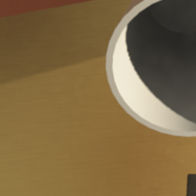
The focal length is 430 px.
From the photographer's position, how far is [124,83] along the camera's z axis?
203 millimetres

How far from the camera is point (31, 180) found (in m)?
0.370

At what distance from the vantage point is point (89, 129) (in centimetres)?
33.1

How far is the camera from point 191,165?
13.30 inches

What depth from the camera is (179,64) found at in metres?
0.244

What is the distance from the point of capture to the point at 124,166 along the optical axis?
34.8 centimetres
